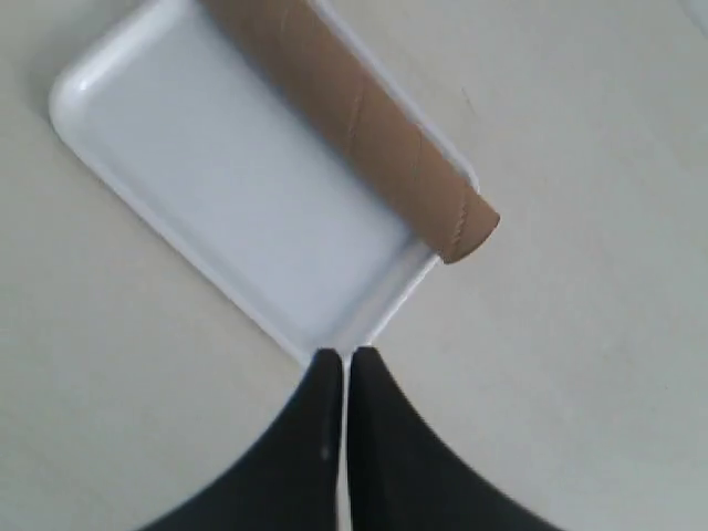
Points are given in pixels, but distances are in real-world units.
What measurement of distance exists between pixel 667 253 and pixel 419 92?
0.266m

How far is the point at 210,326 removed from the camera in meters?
0.366

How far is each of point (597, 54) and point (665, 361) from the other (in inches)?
10.66

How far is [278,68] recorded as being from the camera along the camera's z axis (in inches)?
13.66

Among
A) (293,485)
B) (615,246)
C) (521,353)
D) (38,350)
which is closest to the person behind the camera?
(293,485)

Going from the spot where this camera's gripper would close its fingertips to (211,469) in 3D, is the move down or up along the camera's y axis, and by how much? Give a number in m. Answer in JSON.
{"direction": "down", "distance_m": 0.115}

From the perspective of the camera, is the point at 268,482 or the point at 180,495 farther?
the point at 180,495

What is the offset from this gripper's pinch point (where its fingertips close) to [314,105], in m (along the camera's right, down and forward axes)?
(-0.023, -0.120, 0.227)

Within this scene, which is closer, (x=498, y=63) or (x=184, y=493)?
(x=184, y=493)

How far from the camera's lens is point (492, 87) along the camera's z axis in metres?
0.444

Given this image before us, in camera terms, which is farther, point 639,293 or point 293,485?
point 639,293

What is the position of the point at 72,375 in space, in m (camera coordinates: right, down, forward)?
(-0.172, 0.081, 0.339)

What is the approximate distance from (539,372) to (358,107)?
25.4 cm

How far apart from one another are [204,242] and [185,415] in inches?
4.44

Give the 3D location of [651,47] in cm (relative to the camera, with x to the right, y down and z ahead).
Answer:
(26.9, -17.7, 49.6)

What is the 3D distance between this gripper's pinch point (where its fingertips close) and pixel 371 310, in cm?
28.1

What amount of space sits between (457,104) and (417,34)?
0.062 metres

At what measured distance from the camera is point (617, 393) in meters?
0.455

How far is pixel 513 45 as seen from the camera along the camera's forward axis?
45.2cm

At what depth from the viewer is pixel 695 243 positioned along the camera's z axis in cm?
49.6

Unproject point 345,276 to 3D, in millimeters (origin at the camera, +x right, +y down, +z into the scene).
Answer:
(-5, 24, 397)

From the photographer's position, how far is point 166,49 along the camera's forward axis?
14.60 inches

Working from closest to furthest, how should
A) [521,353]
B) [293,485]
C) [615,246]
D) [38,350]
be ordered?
[293,485], [38,350], [521,353], [615,246]

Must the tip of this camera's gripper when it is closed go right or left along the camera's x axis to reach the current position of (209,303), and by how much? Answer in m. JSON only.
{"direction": "left", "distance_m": 0.095}

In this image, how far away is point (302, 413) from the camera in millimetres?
88

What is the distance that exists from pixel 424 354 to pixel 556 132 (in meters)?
0.219

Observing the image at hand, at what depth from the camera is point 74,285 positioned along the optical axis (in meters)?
0.344
